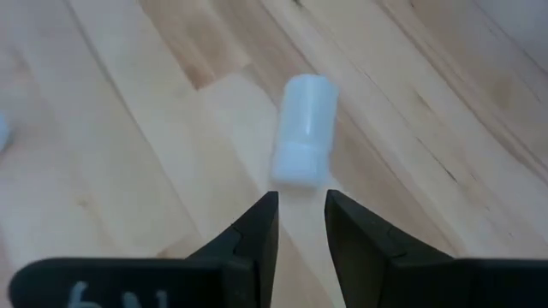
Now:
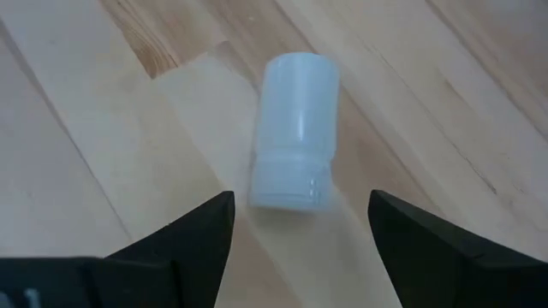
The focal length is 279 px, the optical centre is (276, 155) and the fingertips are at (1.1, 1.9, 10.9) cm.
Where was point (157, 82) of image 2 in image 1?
[200, 93]
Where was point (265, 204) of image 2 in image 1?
[282, 179]
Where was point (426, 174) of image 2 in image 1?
[401, 166]
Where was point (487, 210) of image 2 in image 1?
[449, 194]
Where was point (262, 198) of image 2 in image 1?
[280, 176]
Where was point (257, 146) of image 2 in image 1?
[277, 141]
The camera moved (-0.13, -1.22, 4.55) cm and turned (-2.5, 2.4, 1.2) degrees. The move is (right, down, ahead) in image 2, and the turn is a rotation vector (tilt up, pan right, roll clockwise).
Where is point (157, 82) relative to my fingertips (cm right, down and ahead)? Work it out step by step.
In image 1: (200, 93)
Lens distortion: small
Without the rotation = (200, 93) rotated by (2.5, -2.4, -1.2) degrees = (185, 81)
Disparity in x = 185 − 157 = 28 px
Pixels from centre = 185 − 276 = -91 px
Depth = (focal length × move right − pixels from centre × move ahead) / disparity = (279 × (-0.13) − (-91) × 4.55) / 28 = (-36.27 − (-414.05)) / 28 = 377.78 / 28 = 13.5 cm
Right of the camera = (x − centre x) × depth / focal length = (157 − 276) × 13.5 / 279 = -5.8 cm
Down from the camera = (y − centre y) × depth / focal length = (82 − 155) × 13.5 / 279 = -3.5 cm
Offset = (right, down, depth) − fingertips = (-5.8, -3.5, 13.5) − (1.1, 1.9, 10.9) = (-6.9, -5.4, 2.6) cm
Would closing now pinch that exact spot? no
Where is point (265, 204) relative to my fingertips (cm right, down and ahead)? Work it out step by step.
In image 1: (282, 179)
Lens distortion: small
Without the rotation = (282, 179) rotated by (2.5, -2.4, -1.2) degrees = (271, 167)
Disparity in y = 167 − 204 = -37 px
Pixels from centre = 167 − 155 = 12 px
Depth = (focal length × move down − pixels from centre × move ahead) / disparity = (279 × (-1.22) − 12 × 4.55) / (-37) = (-340.38 − 54.6) / (-37) = -394.98 / (-37) = 10.7 cm
Right of the camera = (x − centre x) × depth / focal length = (265 − 276) × 10.7 / 279 = -0.4 cm
Down from the camera = (y − centre y) × depth / focal length = (204 − 155) × 10.7 / 279 = 1.9 cm
Offset = (right, down, depth) − fingertips = (-0.4, 1.9, 10.7) − (1.1, 1.9, 10.9) = (-1.5, 0.0, -0.2) cm
Would closing now pinch that exact spot? yes
